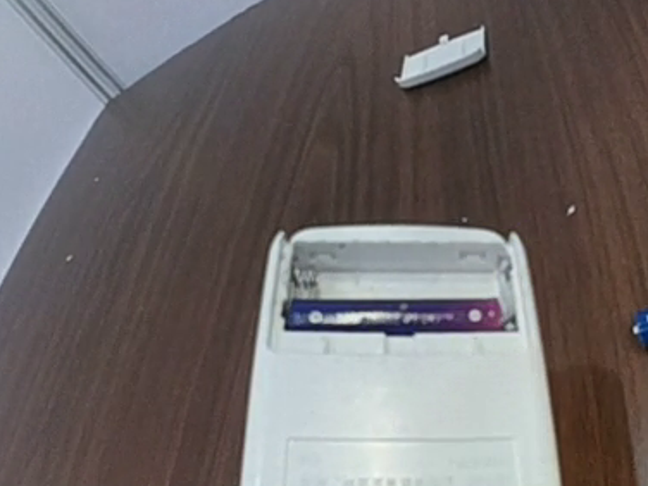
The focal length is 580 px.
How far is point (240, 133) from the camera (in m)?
0.382
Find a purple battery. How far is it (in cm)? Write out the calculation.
Pixel: (307, 316)
Edge pixels: (286, 317), (502, 317)
Span in pixels = 502 - 286 = 216 px
Real span: about 4.2 cm
Depth = focal length * real span / span in pixels = 580 * 4.2 / 216 = 11.3 cm
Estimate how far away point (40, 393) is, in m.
0.314
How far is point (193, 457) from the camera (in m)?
0.212
